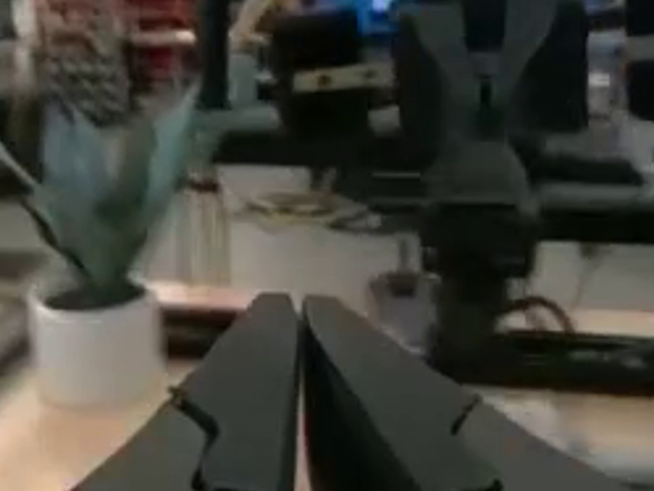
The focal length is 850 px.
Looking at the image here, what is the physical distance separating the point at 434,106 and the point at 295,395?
0.27 meters

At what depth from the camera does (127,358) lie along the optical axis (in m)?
0.62

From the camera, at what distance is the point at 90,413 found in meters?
0.61

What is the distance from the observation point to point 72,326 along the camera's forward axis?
0.61 m

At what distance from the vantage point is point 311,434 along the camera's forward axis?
0.312ft

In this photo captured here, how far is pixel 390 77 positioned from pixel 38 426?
37.0cm

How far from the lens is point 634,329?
0.74 meters

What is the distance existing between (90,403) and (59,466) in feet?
0.27

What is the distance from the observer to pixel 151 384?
647 mm

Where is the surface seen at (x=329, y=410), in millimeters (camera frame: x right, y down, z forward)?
(0, 16, 87)

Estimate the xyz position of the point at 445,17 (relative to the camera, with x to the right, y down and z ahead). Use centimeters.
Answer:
(4.7, -9.3, 34.9)

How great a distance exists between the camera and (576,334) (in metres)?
0.73

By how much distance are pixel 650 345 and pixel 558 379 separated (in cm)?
7.3

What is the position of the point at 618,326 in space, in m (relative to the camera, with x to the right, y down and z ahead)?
(0.238, 0.066, 0.747)

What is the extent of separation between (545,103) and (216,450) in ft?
0.99

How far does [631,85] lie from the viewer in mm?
364

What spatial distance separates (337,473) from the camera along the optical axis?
85mm

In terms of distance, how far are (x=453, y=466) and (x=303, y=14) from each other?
33.5cm

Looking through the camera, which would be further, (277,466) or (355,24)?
(355,24)
